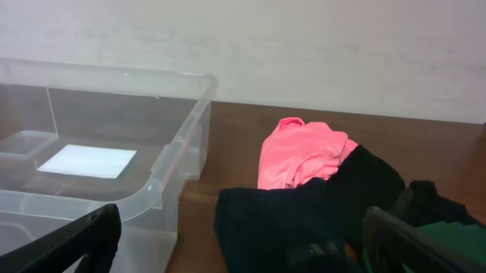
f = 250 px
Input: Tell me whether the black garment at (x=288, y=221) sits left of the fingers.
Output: no
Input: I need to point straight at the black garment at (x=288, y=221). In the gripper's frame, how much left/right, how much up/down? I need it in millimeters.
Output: right by 48, down by 112
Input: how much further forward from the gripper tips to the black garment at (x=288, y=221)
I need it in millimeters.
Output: 120
